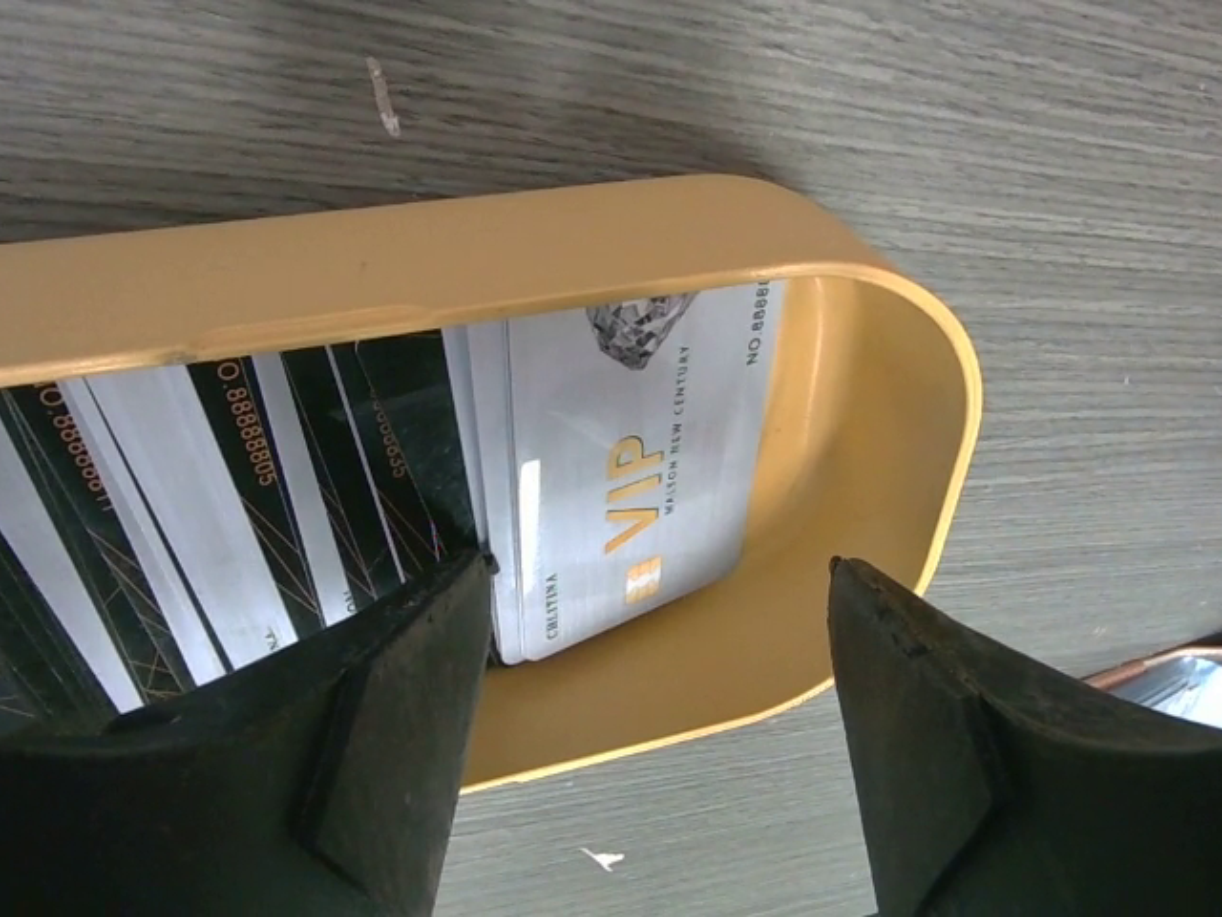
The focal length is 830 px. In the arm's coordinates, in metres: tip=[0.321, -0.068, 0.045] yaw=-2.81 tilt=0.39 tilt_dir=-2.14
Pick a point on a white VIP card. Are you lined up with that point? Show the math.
White VIP card: pixel (636, 470)
Going straight down, the gripper lands at: (638, 523)
Gap right in the picture ≈ 0.000 m
Gap up in the picture ≈ 0.014 m
Picture right, in the arm's axes = (cos(yaw), sin(yaw)) = (cos(-2.81), sin(-2.81)) = (-0.946, -0.326)
Picture up, in the arm's axes = (-sin(yaw), cos(yaw)) = (0.326, -0.946)
Move = gap right · picture right + gap up · picture up = 0.000 · (-0.946, -0.326) + 0.014 · (0.326, -0.946) = (0.005, -0.013) m
New position = tip + move = (0.321, -0.068) + (0.005, -0.013) = (0.326, -0.081) m
Distance to move = √(0.005² + (-0.013)²) = 0.014 m
Lined up (within 0.02 m)? 0.014 < 0.02, so yes
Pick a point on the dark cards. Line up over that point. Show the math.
Dark cards: pixel (266, 501)
Going straight down, the gripper lands at: (638, 523)
Gap right in the picture ≈ -0.060 m
Gap up in the picture ≈ 0.024 m
Picture right, in the arm's axes = (cos(yaw), sin(yaw)) = (cos(-2.81), sin(-2.81)) = (-0.946, -0.326)
Picture up, in the arm's axes = (-sin(yaw), cos(yaw)) = (0.326, -0.946)
Move = gap right · picture right + gap up · picture up = -0.060 · (-0.946, -0.326) + 0.024 · (0.326, -0.946) = (0.065, -0.003) m
New position = tip + move = (0.321, -0.068) + (0.065, -0.003) = (0.386, -0.071) m
Distance to move = √(0.065² + (-0.003)²) = 0.065 m
Lined up before the move (within 0.02 m)? 0.065 ≥ 0.02, so no
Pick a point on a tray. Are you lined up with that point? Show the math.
Tray: pixel (338, 249)
Going straight down, the gripper lands at: (638, 523)
Gap right in the picture ≈ -0.041 m
Gap up in the picture ≈ 0.062 m
Picture right, in the arm's axes = (cos(yaw), sin(yaw)) = (cos(-2.81), sin(-2.81)) = (-0.946, -0.326)
Picture up, in the arm's axes = (-sin(yaw), cos(yaw)) = (0.326, -0.946)
Move = gap right · picture right + gap up · picture up = -0.041 · (-0.946, -0.326) + 0.062 · (0.326, -0.946) = (0.059, -0.045) m
New position = tip + move = (0.321, -0.068) + (0.059, -0.045) = (0.380, -0.113) m
Distance to move = √(0.059² + (-0.045)²) = 0.074 m
Lined up (within 0.02 m)? 0.074 ≥ 0.02, so no
